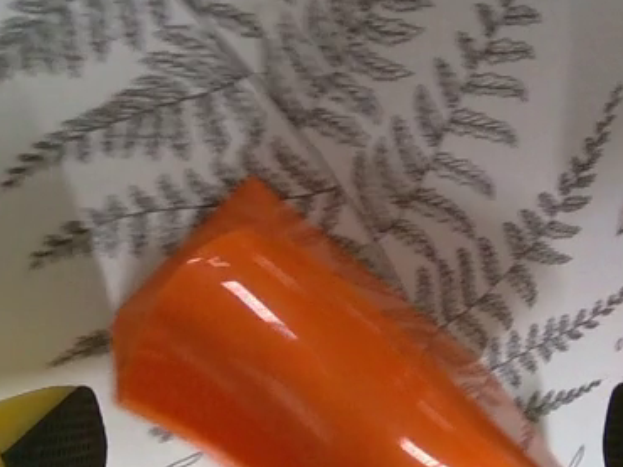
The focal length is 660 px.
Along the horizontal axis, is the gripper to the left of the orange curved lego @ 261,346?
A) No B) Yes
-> A) No
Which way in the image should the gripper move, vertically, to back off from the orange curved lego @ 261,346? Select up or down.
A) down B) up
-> A) down
